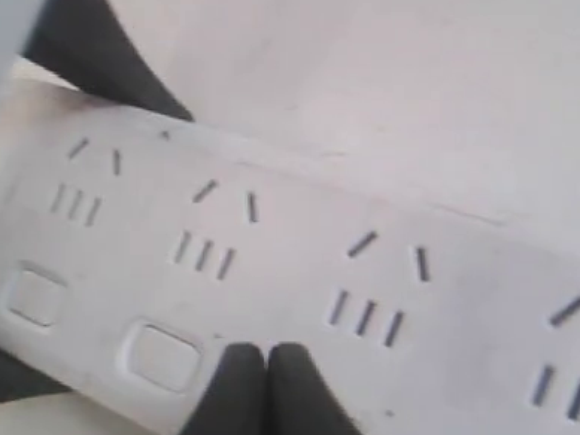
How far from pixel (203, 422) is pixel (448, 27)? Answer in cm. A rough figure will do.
14 centimeters.

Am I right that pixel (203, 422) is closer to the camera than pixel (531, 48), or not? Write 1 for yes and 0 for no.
1

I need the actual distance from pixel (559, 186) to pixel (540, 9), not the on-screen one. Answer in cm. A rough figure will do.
5 centimeters.

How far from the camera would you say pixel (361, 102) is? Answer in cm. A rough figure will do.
20 centimeters.

